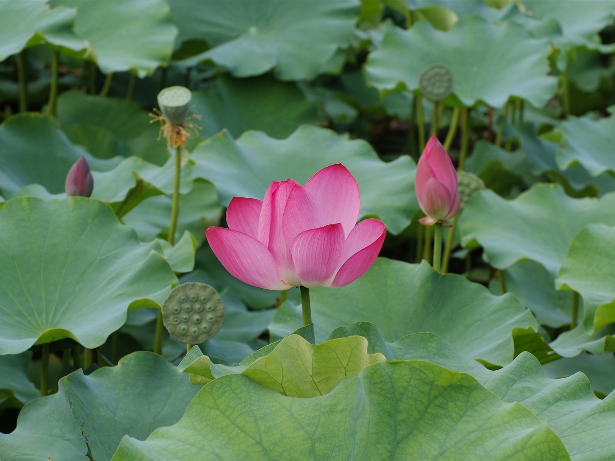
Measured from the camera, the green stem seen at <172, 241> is 1.68 metres away.
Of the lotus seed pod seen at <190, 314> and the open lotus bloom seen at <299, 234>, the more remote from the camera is the lotus seed pod.
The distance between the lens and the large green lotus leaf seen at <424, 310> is 1.43 metres.
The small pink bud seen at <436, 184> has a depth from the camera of 1.34 metres.
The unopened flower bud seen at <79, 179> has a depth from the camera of 1.53 metres.
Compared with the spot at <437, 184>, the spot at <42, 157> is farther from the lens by 0.56 metres.
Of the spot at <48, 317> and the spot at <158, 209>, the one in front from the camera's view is the spot at <48, 317>.
